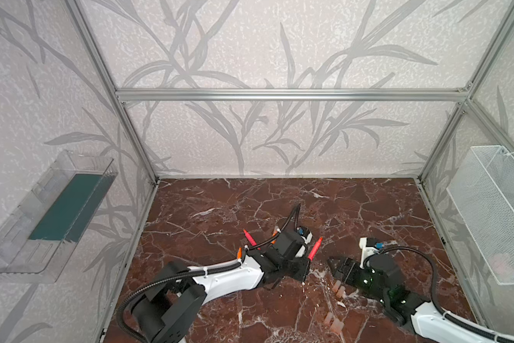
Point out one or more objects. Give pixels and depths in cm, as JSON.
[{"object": "aluminium frame horizontal bar", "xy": [121, 94], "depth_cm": 95.4}]
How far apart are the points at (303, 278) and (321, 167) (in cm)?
61.2
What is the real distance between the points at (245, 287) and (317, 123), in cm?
71.9
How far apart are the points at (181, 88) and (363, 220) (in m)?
0.81
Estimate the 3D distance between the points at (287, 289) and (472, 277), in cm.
64.9
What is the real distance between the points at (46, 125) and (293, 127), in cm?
75.9
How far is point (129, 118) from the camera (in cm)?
102.6
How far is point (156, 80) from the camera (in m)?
0.94
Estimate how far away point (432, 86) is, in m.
0.97
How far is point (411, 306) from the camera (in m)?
0.62
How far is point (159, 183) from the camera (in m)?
1.23
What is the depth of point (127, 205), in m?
1.09
